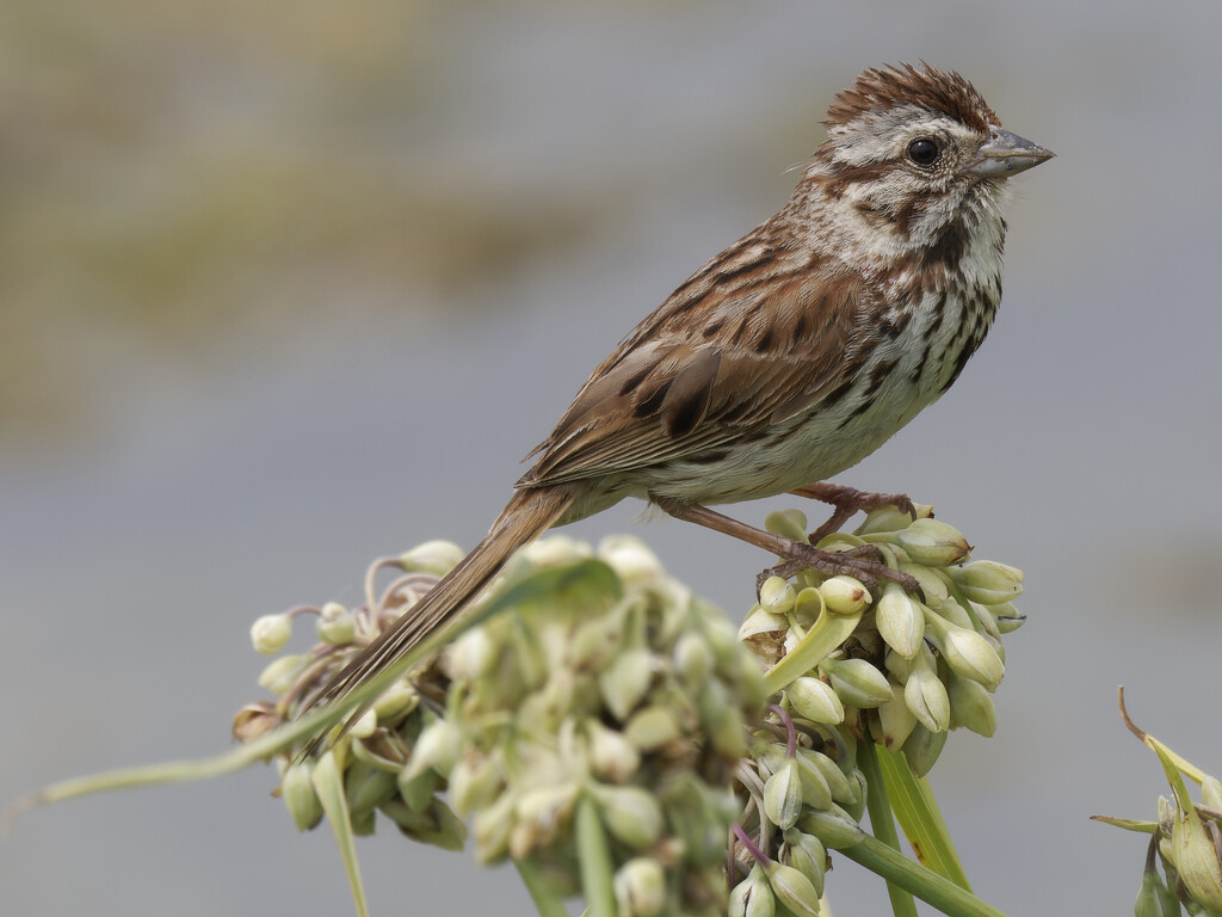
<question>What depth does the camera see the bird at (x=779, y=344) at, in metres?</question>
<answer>0.341 m.</answer>
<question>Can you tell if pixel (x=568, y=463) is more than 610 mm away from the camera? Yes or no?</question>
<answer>No.</answer>
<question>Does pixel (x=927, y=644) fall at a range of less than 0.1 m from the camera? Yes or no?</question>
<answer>No.</answer>
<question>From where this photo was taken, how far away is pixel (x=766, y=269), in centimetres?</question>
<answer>35.2 cm.</answer>
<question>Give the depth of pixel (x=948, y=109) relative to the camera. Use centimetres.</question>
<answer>34.1 cm.</answer>
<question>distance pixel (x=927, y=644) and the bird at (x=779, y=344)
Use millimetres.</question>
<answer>110 mm.</answer>
